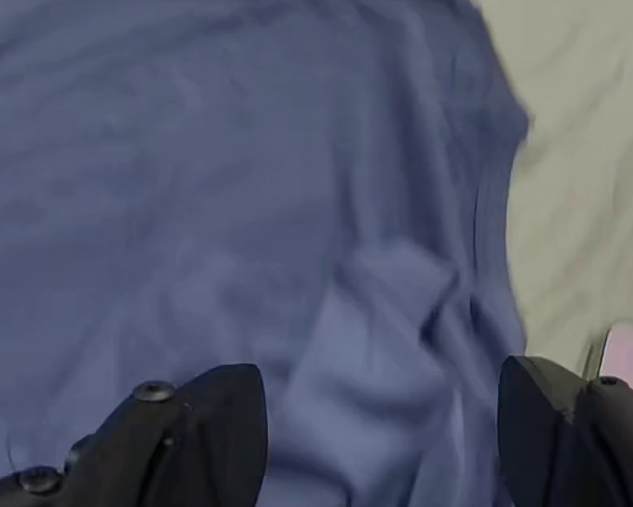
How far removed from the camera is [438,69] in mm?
326

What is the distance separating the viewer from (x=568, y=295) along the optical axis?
0.722 feet

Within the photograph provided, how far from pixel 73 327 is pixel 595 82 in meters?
0.409

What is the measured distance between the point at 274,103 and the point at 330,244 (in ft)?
0.402

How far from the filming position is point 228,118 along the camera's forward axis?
11.92 inches

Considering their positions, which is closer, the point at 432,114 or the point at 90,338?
the point at 90,338

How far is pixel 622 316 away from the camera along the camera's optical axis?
0.689ft

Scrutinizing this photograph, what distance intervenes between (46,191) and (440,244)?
24.5 centimetres

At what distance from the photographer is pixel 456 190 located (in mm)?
257

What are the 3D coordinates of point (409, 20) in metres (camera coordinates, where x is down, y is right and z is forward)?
(-0.196, 0.076, 0.351)

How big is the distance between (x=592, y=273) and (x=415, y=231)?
4.05 inches

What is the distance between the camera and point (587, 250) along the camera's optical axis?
0.234 meters

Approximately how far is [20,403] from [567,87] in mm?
420

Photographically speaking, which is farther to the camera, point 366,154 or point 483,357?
point 366,154

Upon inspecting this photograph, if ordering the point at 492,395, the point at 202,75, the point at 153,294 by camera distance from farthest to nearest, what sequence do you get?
the point at 202,75
the point at 153,294
the point at 492,395

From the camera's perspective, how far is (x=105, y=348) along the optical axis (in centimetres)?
21.6

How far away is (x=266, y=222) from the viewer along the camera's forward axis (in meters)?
0.255

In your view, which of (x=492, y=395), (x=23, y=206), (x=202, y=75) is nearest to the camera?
(x=492, y=395)

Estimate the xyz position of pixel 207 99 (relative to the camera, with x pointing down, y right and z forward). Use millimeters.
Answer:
(-107, -80, 315)

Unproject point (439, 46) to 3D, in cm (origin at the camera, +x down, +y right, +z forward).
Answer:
(-16.9, 9.9, 34.5)

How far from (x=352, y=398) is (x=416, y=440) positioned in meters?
0.033

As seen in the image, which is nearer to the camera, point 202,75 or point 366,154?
point 366,154

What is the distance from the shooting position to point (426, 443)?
0.617ft
